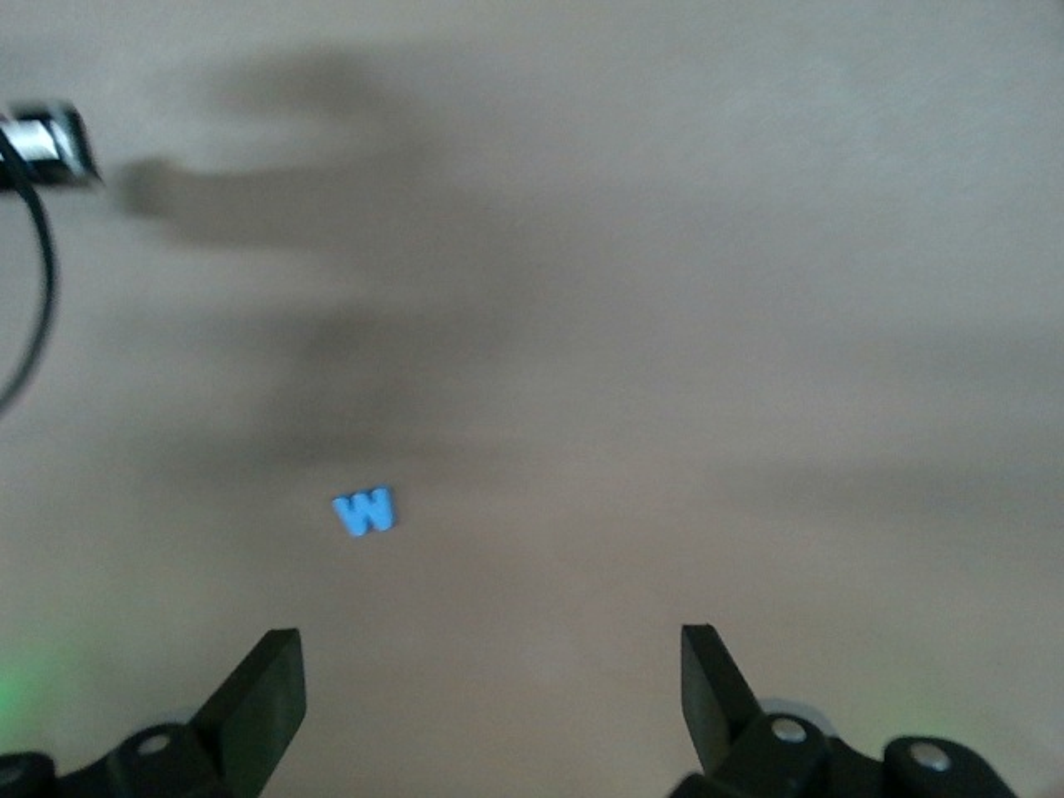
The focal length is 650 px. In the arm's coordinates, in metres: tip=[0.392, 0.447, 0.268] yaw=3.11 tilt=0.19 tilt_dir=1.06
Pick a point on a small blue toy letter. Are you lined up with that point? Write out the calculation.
Small blue toy letter: at (363, 511)
Going straight down, the gripper lands at: (551, 377)
Error right in the picture ≈ -0.131 m
Error up in the picture ≈ -0.096 m
Picture right, in the arm's axes = (cos(yaw), sin(yaw)) = (cos(3.11), sin(3.11)) = (-1.000, 0.032)
Picture up, in the arm's axes = (-sin(yaw), cos(yaw)) = (-0.032, -1.000)
Move = error right · picture right + error up · picture up = -0.131 · (-1.000, 0.032) + (-0.096) · (-0.032, -1.000) = (0.134, 0.092) m
New position = tip + move = (0.392, 0.447) + (0.134, 0.092) = (0.526, 0.539) m
Length of the move = √(0.134² + 0.092²) = 0.163 m
Lined up (within 0.02 m)? 0.163 ≥ 0.02, so no
